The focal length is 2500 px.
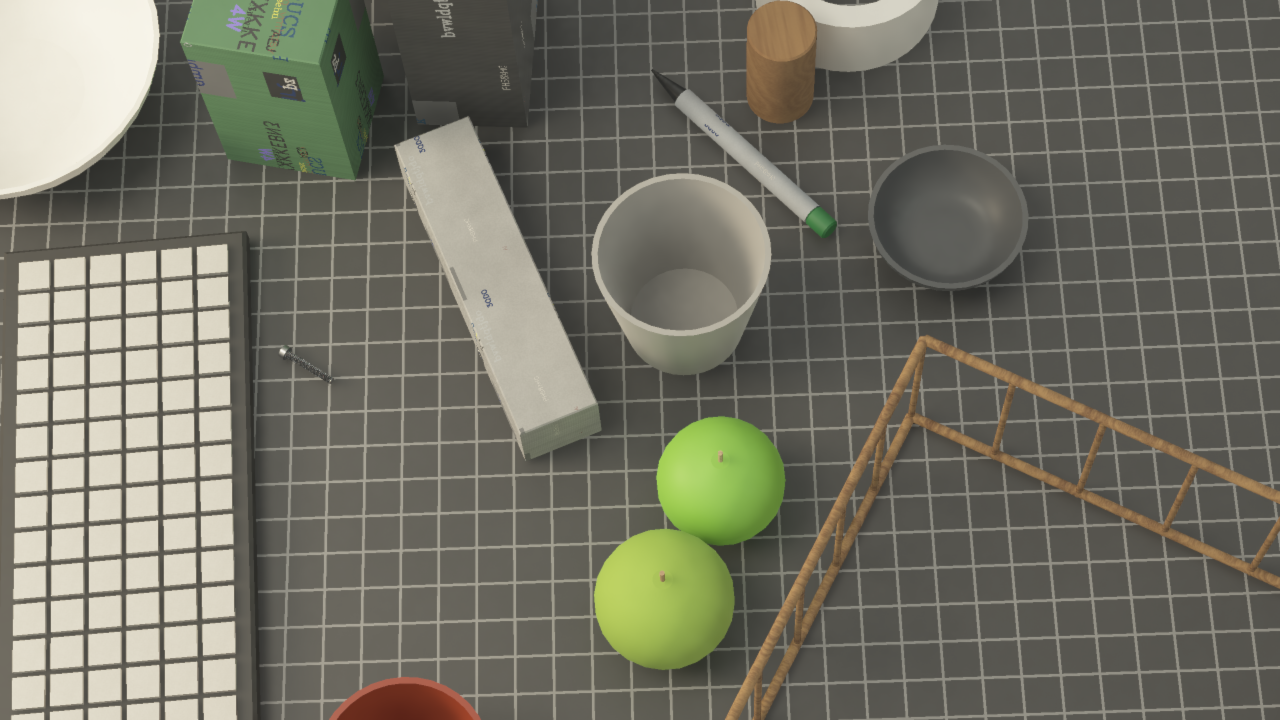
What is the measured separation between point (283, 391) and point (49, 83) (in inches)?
9.11

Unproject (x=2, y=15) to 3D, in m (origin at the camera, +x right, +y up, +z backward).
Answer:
(-0.357, 0.193, -1.401)

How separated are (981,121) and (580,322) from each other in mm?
246

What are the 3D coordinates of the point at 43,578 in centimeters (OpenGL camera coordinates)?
(-30.1, -11.0, -126.1)

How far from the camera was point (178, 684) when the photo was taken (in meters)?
1.24

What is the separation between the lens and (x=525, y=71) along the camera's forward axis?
1348 millimetres

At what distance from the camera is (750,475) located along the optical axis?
1227 millimetres

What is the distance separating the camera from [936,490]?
1.28 metres

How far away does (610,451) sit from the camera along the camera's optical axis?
1.29 metres

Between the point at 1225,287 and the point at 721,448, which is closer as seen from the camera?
the point at 721,448

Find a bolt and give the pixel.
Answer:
(303, 363)

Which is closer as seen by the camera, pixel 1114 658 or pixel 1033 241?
pixel 1114 658

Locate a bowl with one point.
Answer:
(948, 217)

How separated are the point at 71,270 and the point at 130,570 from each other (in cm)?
17.3

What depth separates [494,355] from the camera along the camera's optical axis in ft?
4.19

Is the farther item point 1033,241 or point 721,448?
point 1033,241

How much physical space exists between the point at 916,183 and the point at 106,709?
0.50 metres

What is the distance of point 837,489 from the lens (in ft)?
4.21

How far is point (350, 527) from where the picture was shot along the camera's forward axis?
1.28 meters
